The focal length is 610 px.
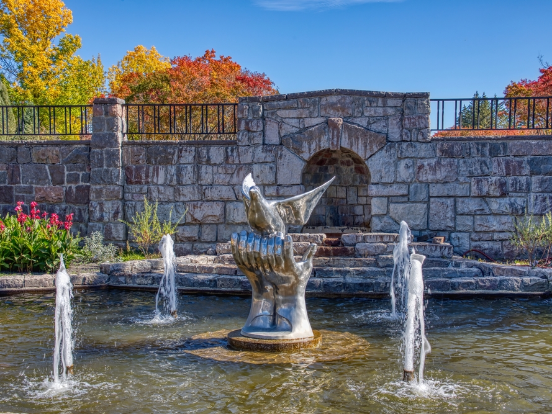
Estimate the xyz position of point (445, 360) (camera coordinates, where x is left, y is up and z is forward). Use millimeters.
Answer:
(-1525, -1380, 5470)

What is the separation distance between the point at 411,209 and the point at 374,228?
2.41 feet

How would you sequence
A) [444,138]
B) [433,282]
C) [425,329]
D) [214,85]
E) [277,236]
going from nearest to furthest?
1. [277,236]
2. [425,329]
3. [433,282]
4. [444,138]
5. [214,85]

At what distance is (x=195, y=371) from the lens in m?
5.16

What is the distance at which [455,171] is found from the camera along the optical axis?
10.6m

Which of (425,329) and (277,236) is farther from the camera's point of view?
(425,329)

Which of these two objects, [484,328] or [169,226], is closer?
[484,328]

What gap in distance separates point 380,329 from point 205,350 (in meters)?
2.03

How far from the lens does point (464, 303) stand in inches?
310

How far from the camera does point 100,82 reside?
24.5 m

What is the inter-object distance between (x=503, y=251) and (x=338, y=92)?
403cm

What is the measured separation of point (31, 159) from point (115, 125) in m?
1.82

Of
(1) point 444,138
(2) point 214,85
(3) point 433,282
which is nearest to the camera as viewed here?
(3) point 433,282

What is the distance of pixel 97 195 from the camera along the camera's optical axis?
11.5 m

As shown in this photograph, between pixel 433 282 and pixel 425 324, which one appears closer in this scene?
pixel 425 324

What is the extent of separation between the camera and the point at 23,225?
990cm

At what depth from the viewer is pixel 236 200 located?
11.3 metres

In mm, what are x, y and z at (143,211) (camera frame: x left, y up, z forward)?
(2501, -82, 11436)

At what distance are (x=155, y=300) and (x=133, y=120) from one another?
914cm

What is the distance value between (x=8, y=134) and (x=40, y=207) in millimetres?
1759

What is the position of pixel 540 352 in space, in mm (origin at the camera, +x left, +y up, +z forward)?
(-2470, -1357, 5677)

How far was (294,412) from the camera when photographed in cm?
429

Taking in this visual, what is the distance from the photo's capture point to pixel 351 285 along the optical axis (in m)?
8.39
